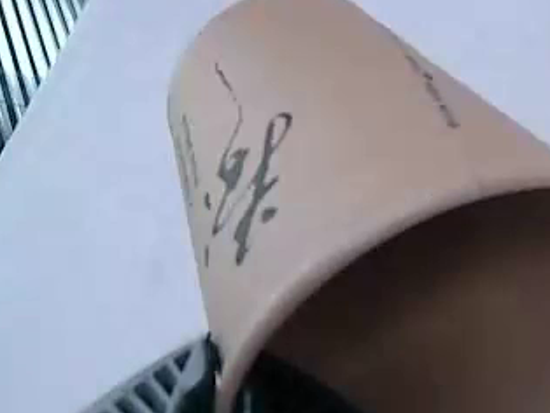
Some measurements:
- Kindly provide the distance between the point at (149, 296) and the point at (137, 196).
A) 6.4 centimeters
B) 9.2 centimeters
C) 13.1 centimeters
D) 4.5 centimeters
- D
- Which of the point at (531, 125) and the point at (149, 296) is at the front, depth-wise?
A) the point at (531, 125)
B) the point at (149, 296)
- A
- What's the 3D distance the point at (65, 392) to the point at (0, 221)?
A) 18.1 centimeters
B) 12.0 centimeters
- B
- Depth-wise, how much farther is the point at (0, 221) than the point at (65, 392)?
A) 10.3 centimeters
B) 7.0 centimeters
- B
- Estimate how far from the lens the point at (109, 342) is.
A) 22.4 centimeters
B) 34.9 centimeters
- B
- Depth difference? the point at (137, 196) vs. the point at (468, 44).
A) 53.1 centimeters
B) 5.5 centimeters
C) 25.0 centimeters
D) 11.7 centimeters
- D
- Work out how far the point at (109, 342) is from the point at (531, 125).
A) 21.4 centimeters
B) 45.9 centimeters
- A
